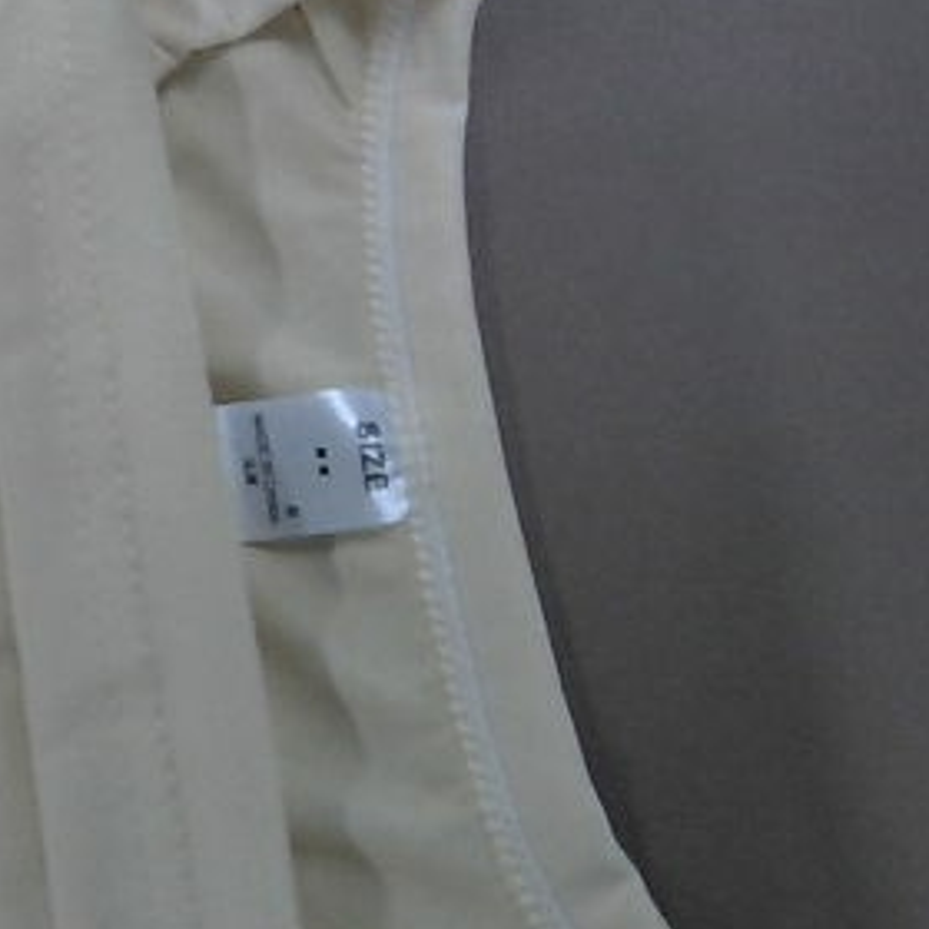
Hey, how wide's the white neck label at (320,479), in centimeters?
2.3 centimeters
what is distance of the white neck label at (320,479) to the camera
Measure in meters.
0.223 meters
